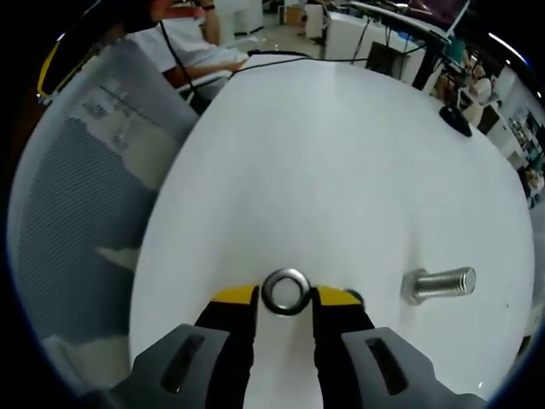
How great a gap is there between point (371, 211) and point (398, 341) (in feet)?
0.381

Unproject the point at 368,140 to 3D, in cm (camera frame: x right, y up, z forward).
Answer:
(10.0, 7.6, 17.5)

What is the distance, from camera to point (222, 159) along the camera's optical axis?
166mm

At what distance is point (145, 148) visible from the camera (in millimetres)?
158

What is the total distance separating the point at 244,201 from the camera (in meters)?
0.148

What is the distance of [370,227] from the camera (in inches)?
5.38

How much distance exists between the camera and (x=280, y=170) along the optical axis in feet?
0.521

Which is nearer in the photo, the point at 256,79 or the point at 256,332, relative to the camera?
the point at 256,332

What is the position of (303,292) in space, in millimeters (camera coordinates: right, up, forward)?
(17, -60, 118)

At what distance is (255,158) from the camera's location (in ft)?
0.541

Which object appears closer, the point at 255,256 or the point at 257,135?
the point at 255,256

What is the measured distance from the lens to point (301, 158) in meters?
0.164

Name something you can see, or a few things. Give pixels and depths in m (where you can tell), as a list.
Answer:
- washer [284, 273]: 0.124 m
- mesh-back chair [77, 195]

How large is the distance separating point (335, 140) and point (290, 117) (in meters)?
0.058

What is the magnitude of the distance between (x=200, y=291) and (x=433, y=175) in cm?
27.2

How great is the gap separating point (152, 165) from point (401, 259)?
0.275 metres

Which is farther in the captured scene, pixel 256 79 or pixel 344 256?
pixel 256 79

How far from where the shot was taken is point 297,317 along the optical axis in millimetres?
112
